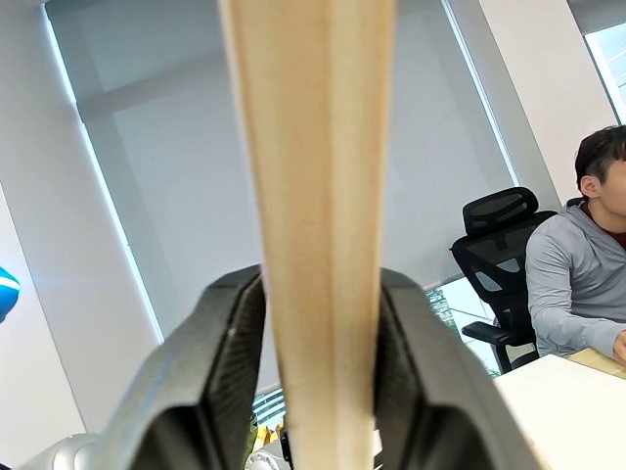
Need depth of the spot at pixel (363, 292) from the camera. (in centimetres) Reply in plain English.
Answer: In camera coordinates, the spot at pixel (363, 292) has a depth of 6.5 cm.
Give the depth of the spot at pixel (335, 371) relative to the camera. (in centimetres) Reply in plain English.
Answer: The camera is separated from the spot at pixel (335, 371) by 7.3 cm.
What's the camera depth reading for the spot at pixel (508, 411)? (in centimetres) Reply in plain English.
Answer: The distance from the camera to the spot at pixel (508, 411) comes out to 4.9 cm.
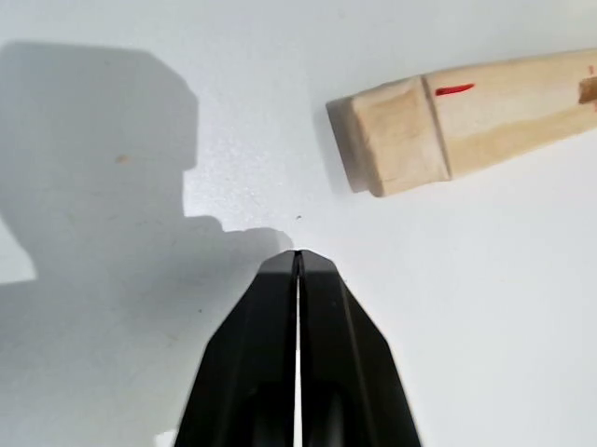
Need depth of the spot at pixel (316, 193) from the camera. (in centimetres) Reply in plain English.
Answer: In camera coordinates, the spot at pixel (316, 193) has a depth of 11.6 cm.
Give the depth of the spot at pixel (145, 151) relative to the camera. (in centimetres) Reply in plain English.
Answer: The camera is separated from the spot at pixel (145, 151) by 9.5 cm.
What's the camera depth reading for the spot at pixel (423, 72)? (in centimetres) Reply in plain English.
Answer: The distance from the camera to the spot at pixel (423, 72) comes out to 12.4 cm.
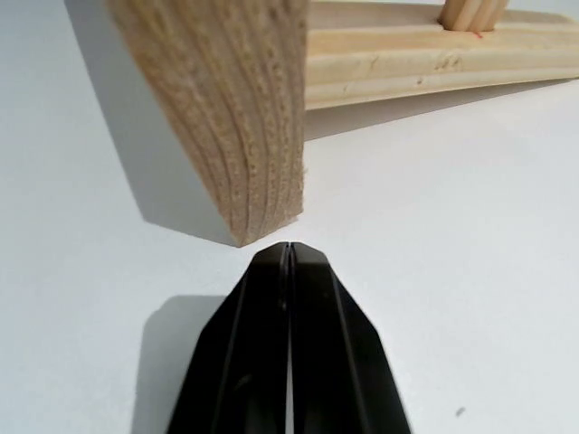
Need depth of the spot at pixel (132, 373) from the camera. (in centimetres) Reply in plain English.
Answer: In camera coordinates, the spot at pixel (132, 373) has a depth of 8.9 cm.
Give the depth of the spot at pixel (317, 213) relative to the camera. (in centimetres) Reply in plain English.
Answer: The camera is separated from the spot at pixel (317, 213) by 12.8 cm.
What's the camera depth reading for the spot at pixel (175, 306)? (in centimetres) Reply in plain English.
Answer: The distance from the camera to the spot at pixel (175, 306) comes out to 10.3 cm.
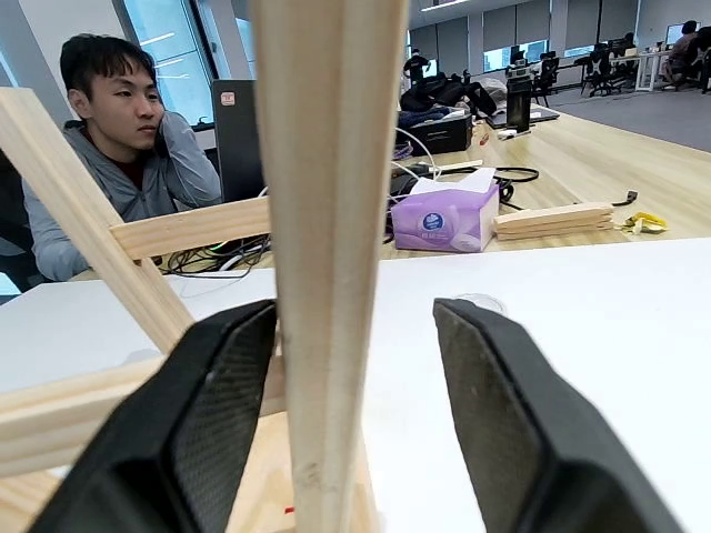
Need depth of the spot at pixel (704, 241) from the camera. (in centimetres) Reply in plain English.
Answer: In camera coordinates, the spot at pixel (704, 241) has a depth of 34.7 cm.
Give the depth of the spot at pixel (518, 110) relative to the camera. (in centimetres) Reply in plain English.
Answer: The camera is separated from the spot at pixel (518, 110) by 117.3 cm.
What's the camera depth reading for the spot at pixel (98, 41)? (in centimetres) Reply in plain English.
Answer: The distance from the camera to the spot at pixel (98, 41) comes out to 77.1 cm.
